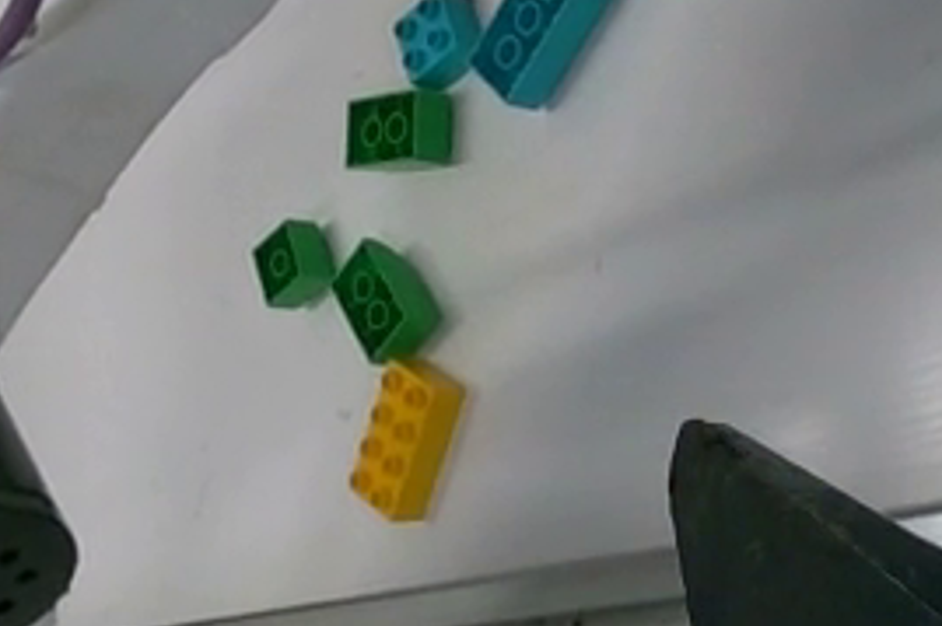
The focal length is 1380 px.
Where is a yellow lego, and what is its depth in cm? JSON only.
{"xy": [418, 403], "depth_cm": 58.2}
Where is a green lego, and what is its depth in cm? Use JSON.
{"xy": [404, 127], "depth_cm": 59.3}
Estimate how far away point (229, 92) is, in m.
0.737
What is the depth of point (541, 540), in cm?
54.6
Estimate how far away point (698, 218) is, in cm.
49.8
